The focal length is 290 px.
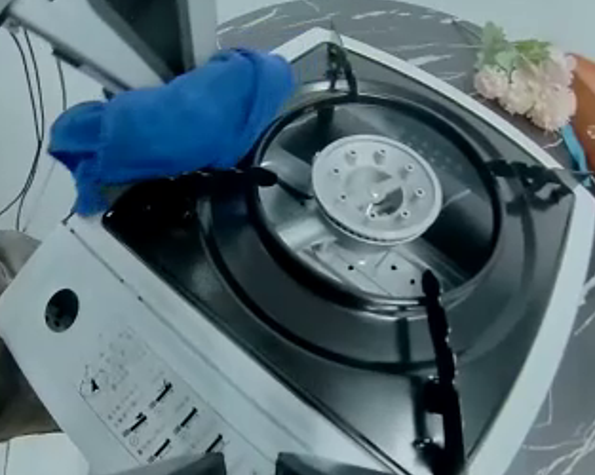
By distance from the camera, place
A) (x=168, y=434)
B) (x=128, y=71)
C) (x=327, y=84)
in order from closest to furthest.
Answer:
(x=168, y=434) < (x=128, y=71) < (x=327, y=84)

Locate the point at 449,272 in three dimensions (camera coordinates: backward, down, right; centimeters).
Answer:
(-13.0, 1.4, 7.2)

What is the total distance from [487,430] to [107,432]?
165 mm

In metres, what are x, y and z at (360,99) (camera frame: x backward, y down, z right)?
(-0.179, -0.085, 0.039)

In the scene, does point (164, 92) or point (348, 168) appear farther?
point (348, 168)

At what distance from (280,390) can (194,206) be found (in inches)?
3.78

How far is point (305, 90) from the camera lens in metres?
0.188

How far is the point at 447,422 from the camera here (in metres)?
0.091

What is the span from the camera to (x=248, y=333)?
0.110 meters

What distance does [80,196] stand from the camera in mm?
132

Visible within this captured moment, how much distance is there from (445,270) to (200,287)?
11.3 centimetres

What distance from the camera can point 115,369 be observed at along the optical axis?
9.9cm

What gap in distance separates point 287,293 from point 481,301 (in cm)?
8.9

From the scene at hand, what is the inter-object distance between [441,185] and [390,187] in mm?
29

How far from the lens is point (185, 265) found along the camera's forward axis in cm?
12.5

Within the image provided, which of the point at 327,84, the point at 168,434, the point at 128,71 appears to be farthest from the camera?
the point at 327,84

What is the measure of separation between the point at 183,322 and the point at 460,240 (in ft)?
0.451

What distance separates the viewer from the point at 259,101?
0.135m

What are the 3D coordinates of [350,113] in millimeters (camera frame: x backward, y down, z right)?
(-177, -75, 32)

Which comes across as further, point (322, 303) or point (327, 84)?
point (327, 84)

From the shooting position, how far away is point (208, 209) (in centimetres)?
13.9

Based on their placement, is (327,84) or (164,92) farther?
(327,84)

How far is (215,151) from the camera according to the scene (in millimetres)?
133
